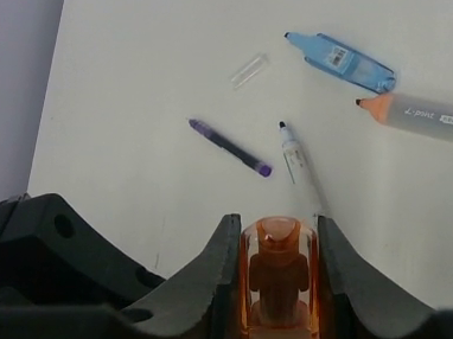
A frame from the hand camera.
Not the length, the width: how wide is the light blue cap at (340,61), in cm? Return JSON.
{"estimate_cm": 2.6}

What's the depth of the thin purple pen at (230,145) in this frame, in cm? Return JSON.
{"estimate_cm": 41.9}

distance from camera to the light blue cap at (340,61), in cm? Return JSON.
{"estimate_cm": 36.3}

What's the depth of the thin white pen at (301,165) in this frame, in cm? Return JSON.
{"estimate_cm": 36.9}

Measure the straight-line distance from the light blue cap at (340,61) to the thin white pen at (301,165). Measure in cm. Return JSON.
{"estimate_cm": 8.7}

